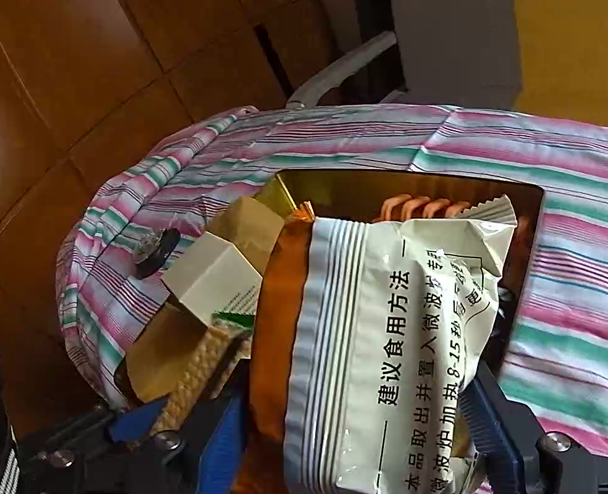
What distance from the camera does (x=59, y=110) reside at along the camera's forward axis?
2.754ft

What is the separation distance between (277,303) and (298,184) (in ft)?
1.033

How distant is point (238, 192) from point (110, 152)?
0.681 m

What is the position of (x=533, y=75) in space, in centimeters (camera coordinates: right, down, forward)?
(55.2, -44.2, 75.2)

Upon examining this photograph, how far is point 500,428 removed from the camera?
0.071 m

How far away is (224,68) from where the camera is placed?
1.178 m

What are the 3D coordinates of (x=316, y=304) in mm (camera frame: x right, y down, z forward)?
(3, 14, 96)

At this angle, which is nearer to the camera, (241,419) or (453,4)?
(241,419)

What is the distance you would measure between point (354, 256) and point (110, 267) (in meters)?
0.587

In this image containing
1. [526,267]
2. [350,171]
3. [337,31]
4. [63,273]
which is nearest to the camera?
[526,267]

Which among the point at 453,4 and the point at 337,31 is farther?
the point at 337,31

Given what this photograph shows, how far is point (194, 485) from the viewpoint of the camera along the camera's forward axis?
65 mm

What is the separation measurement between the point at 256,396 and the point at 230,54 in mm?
1316

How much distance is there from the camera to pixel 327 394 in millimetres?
87

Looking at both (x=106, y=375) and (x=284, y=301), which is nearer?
(x=284, y=301)

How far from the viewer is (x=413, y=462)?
7.8 centimetres

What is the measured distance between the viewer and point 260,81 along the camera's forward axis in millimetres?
1285

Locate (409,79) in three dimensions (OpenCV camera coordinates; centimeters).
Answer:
(30.3, -51.3, 104.2)

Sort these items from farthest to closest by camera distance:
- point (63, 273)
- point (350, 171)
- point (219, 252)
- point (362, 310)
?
point (63, 273)
point (350, 171)
point (219, 252)
point (362, 310)

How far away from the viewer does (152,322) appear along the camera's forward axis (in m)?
0.302

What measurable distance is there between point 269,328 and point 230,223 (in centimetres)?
21.8

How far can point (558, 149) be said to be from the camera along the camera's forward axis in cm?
32.8

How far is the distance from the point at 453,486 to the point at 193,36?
1303 mm
